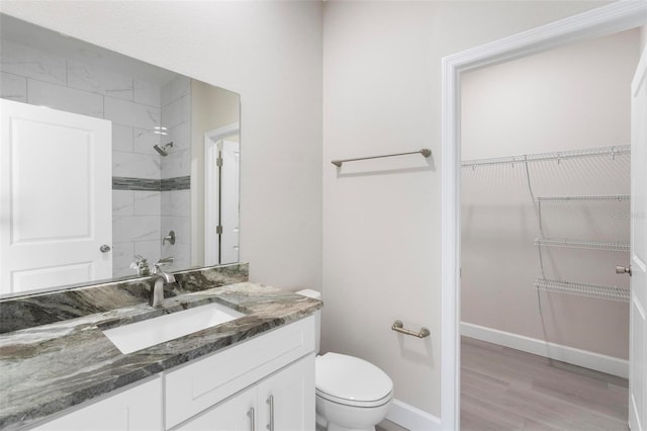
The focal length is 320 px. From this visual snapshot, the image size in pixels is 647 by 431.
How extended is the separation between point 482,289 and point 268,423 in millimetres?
2630

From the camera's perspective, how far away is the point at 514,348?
2.89 metres

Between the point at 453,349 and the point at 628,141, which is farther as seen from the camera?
the point at 628,141

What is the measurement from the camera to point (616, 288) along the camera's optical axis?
7.81 ft

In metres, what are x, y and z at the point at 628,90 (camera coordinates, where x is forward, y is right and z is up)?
(2.35, 2.22, 0.91)

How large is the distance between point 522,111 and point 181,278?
2.98 metres

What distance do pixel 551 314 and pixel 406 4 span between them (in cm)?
263

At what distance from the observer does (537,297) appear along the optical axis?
2.78m

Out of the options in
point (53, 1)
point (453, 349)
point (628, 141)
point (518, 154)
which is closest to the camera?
point (53, 1)

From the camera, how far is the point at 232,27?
1631mm

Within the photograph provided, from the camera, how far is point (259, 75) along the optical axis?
5.80ft

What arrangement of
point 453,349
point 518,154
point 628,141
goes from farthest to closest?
point 518,154
point 628,141
point 453,349

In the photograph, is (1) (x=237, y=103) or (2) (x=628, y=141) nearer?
(1) (x=237, y=103)

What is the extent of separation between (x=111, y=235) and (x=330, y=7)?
1.92 meters

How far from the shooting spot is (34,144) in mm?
1074

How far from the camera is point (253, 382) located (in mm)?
1070

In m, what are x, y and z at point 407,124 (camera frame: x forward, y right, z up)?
(1.81, 0.47, 0.51)

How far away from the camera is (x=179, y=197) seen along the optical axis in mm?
1468

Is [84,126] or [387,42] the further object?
[387,42]

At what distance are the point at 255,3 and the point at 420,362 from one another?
214cm

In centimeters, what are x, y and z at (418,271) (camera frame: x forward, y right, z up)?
(177, 52, -31)

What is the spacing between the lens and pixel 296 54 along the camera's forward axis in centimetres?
199

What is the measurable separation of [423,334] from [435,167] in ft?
2.90
